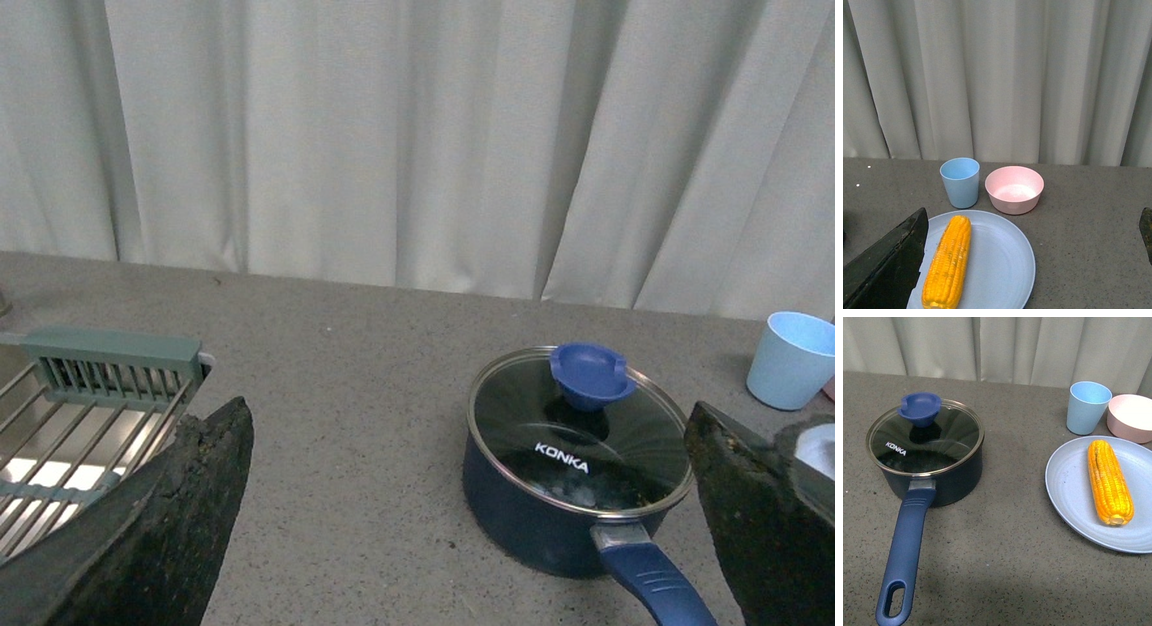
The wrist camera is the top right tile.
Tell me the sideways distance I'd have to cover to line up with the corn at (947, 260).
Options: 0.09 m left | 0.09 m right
0.09 m left
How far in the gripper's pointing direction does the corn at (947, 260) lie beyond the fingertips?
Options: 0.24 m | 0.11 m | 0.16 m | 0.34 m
0.16 m
